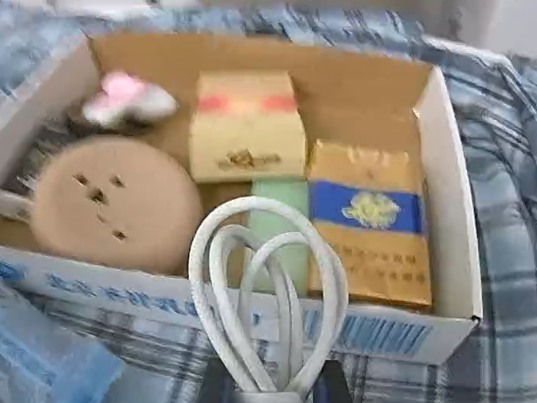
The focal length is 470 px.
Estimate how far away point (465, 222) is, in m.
0.19
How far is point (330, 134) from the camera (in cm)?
28.0
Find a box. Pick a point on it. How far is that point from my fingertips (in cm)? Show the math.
Where the fingertips would meet: pixel (271, 382), depth ≈ 12.9 cm
Box: pixel (245, 132), depth ≈ 22.4 cm
Forward = object depth - fingertip depth = 22.4 - 12.9 = 9.5 cm
Right of the fingertips ≈ -1.2 cm
Down from the fingertips ≈ -9.4 cm
Total distance = √(forward² + right² + down²) = √(9.5² + (-1.2)² + (-9.4)²) = 13.4 cm
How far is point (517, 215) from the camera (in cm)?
23.1
